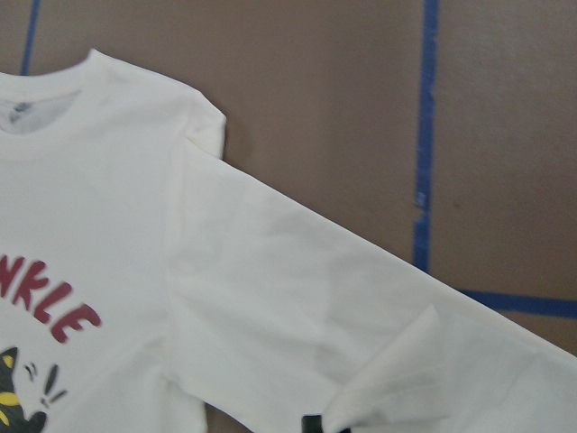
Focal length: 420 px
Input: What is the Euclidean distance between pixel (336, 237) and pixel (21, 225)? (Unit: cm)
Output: Around 30.2 centimeters, point to point.
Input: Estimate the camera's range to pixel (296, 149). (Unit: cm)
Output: Close to 31.2 centimeters.
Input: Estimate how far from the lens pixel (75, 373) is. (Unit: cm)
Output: Its depth is about 34.1 centimeters.
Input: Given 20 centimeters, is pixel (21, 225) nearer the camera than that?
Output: no
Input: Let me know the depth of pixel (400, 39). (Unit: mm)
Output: Depth: 298 millimeters.
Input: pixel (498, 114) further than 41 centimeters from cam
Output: no
